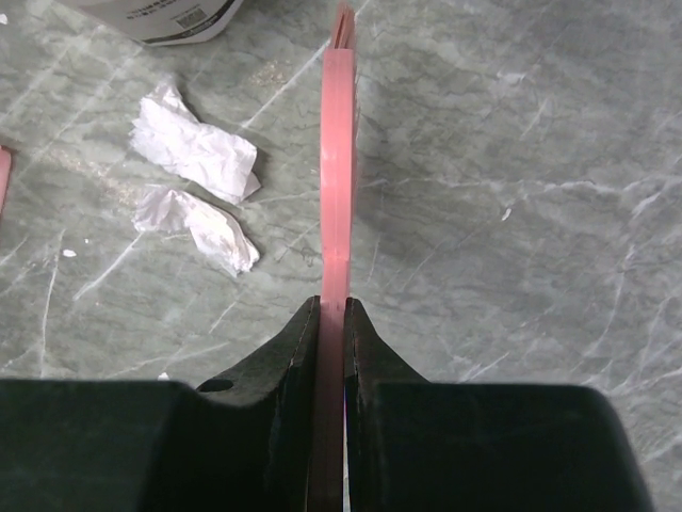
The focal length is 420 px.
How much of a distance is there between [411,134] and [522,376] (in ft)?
0.62

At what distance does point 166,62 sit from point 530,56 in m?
0.22

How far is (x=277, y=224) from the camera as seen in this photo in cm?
27.4

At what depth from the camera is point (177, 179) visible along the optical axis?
267mm

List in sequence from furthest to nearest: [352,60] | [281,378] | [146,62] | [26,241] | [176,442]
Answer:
[26,241]
[146,62]
[352,60]
[281,378]
[176,442]

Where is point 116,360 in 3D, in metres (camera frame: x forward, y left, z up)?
(0.294, 0.164, -0.075)

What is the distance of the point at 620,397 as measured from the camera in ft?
1.01

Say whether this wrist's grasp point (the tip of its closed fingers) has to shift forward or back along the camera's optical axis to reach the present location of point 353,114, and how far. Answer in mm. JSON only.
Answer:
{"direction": "back", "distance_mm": 24}

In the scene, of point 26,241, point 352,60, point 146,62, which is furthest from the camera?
point 26,241

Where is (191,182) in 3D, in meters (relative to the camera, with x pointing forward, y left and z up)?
(0.267, 0.101, 0.045)

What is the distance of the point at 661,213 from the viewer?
10.87 inches

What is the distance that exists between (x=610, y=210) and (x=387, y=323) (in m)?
0.17

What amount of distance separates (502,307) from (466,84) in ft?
0.49

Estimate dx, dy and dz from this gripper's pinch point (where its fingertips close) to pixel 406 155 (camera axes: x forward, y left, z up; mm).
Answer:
(116, -42, 81)

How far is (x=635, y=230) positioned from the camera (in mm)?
278

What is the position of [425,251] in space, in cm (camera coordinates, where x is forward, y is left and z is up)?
(28.0, -5.1, 0.2)

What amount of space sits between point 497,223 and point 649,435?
20.9 centimetres

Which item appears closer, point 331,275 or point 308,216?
point 331,275

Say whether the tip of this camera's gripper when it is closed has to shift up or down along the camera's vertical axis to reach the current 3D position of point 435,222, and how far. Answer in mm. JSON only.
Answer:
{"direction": "up", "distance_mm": 39}

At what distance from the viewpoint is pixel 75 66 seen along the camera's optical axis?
0.25m

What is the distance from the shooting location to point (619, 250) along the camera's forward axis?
0.28 m

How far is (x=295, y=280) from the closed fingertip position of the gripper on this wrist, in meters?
0.14

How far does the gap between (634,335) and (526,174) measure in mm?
144

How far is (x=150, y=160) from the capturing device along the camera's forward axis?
0.864 feet

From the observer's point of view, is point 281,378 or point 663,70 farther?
point 663,70

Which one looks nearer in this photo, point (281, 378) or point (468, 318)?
point (281, 378)

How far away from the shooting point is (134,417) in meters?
0.03
